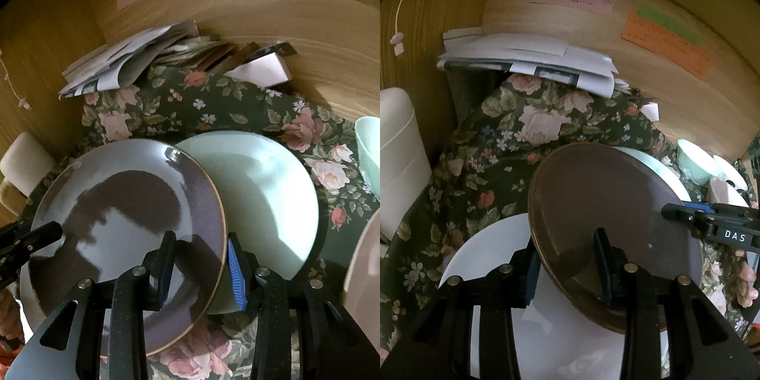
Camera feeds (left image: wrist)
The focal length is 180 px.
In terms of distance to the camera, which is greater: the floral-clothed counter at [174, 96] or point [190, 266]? The floral-clothed counter at [174, 96], it's more distant.
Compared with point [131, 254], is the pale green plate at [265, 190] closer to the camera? no
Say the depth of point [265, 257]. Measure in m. Roughly 0.126 meters.
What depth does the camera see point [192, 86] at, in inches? 6.0 inches.
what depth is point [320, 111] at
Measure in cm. 14.5 centimeters, roughly.
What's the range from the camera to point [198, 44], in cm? 15.4 centimeters.
